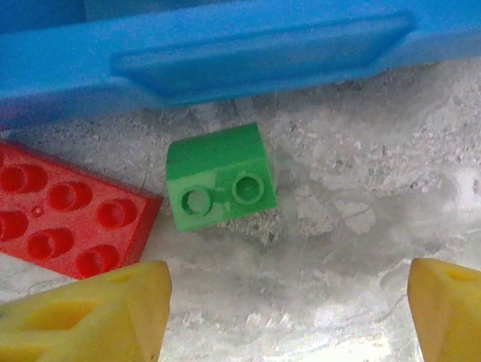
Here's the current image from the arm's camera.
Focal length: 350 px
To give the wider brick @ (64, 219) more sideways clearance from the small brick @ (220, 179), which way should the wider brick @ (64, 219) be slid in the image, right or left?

left

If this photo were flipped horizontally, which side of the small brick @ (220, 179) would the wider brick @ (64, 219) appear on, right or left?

right

